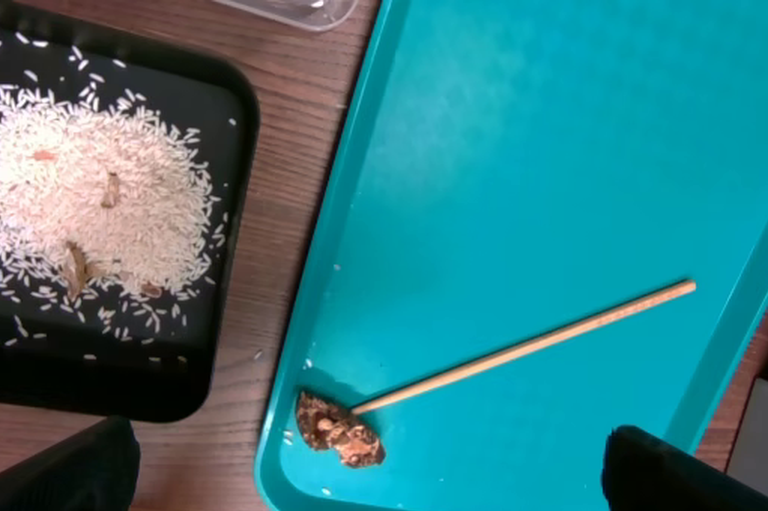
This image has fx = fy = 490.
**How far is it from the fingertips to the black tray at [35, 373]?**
26.1 centimeters

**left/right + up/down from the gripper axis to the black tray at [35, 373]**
19.0 centimeters left; 9.9 centimeters down

